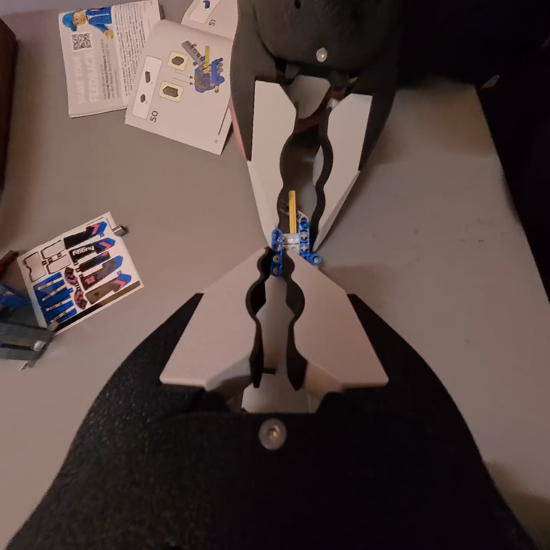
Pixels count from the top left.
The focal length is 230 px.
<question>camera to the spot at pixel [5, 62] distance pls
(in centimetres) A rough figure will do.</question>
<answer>23 cm.</answer>
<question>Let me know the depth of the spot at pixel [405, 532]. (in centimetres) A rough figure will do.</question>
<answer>4 cm.</answer>
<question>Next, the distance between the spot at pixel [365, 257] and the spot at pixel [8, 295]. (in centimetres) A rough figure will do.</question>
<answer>27 cm.</answer>
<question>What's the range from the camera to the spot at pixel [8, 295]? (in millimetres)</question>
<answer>165 mm.</answer>
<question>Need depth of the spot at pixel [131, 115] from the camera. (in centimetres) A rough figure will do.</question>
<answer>23 cm.</answer>
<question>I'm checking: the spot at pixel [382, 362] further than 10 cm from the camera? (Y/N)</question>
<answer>N.</answer>
